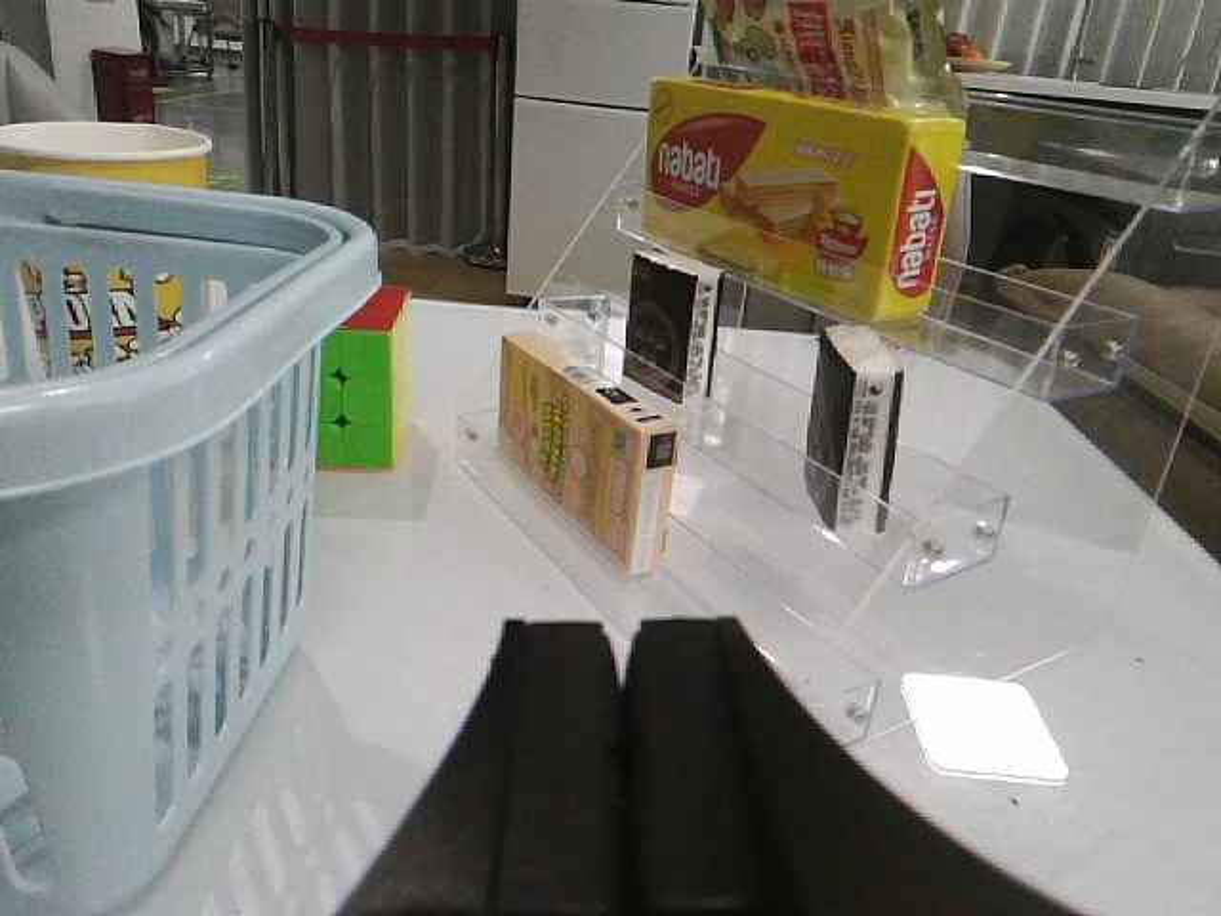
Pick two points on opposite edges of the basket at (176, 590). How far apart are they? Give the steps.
True size: about 23.6 cm
Opposite edges: (188, 189), (188, 825)
Size in pixels = 825 - 189 = 636 px
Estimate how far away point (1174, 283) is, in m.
0.385
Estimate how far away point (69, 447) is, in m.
0.194
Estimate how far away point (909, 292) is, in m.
0.440
